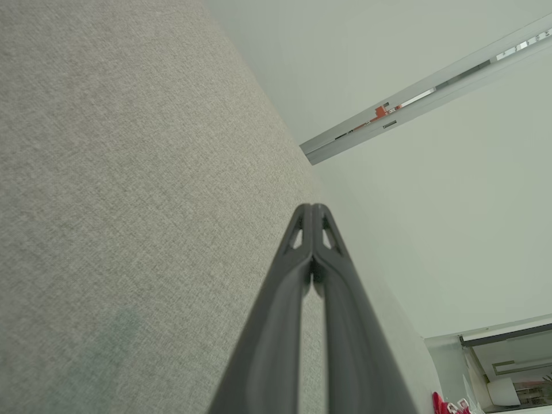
**Question:** If you measured from the camera, how much farther would the point at 250,142 be than the point at 13,226?
**Answer:** roughly 16.9 centimeters

**Question:** Check which of the point at 352,85 and the point at 127,372 is farther from the camera.
**Answer:** the point at 352,85

**Question:** Range to the point at 151,349?
**Answer:** roughly 15.4 centimeters

**Question:** What's farther from the viewpoint: the point at 517,249 or the point at 524,192?
**Answer:** the point at 517,249

